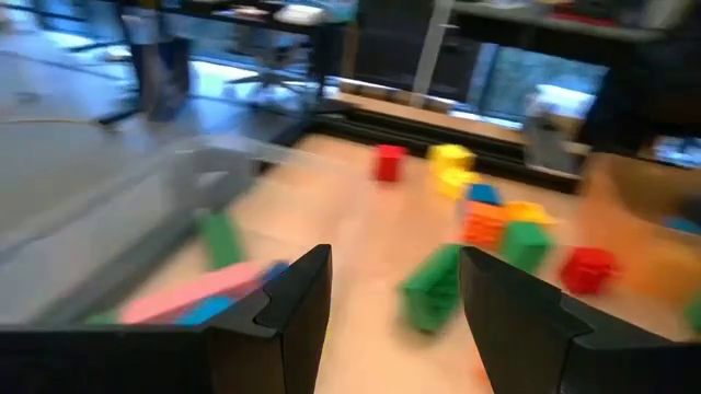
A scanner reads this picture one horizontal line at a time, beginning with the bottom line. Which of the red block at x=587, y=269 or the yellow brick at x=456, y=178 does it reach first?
the red block

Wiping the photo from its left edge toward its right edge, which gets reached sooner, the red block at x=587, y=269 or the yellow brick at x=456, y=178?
the yellow brick

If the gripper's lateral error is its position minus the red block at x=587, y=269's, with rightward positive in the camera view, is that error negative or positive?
negative

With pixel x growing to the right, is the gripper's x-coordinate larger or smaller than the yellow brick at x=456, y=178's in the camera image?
smaller

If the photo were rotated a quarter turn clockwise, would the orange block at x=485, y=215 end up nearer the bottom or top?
bottom

